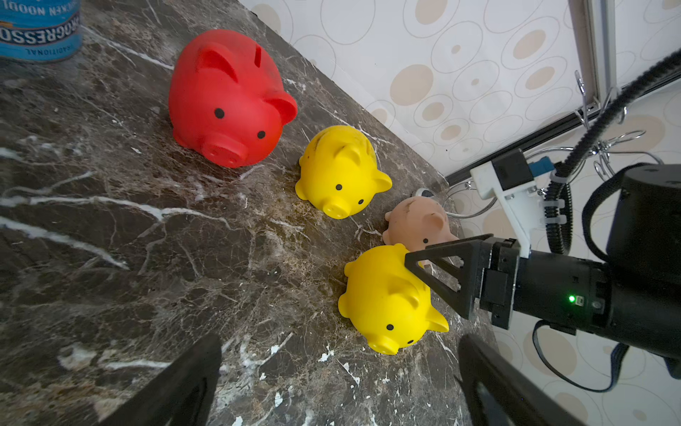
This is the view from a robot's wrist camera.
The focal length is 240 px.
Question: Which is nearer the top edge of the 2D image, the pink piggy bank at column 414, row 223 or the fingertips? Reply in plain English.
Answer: The pink piggy bank at column 414, row 223 is nearer the top of the 2D image than the fingertips.

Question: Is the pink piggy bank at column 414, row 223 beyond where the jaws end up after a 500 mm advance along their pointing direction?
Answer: No.

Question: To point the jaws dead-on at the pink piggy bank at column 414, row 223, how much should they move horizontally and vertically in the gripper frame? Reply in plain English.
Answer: Aligning the claw with the pink piggy bank at column 414, row 223 in the tool frame takes 0.124 m right and 0.101 m down.

